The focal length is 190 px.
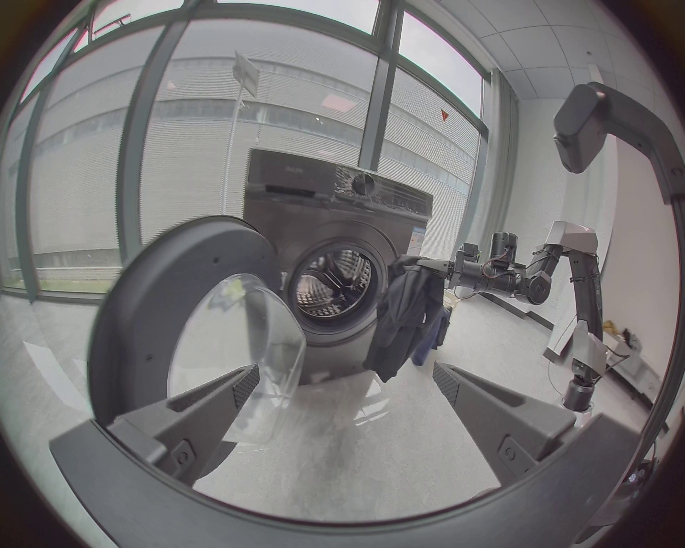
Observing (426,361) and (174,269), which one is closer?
(174,269)

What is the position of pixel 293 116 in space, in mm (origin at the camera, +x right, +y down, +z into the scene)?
(-298, -964, 902)

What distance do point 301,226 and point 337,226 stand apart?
0.327 feet

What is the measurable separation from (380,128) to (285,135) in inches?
24.07

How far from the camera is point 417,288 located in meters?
0.363

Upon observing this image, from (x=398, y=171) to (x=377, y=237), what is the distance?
1112 mm

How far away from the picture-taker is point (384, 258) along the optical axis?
2.000 feet

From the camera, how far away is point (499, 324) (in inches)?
59.59

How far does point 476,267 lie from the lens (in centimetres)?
30.6

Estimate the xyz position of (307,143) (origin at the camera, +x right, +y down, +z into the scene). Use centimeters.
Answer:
(-21.6, -81.5, 100.7)

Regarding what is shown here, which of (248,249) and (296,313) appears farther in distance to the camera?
(296,313)

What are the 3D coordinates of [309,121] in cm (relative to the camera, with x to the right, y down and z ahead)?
(-20.2, -95.7, 94.8)

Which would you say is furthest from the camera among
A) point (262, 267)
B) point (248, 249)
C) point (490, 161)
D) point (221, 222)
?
point (490, 161)

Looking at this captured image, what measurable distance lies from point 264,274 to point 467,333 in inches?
62.82

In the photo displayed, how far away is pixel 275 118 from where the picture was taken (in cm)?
86.9

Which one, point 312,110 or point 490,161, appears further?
point 490,161

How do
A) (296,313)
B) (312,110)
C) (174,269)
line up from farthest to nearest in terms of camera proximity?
(312,110) > (296,313) > (174,269)

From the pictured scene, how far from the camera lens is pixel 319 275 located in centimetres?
86.7

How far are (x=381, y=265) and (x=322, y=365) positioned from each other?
45.8 cm

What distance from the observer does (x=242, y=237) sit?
9.53 inches

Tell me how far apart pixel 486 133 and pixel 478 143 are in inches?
6.20

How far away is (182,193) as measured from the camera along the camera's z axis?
829mm

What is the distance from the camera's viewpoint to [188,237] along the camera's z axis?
15.5 cm
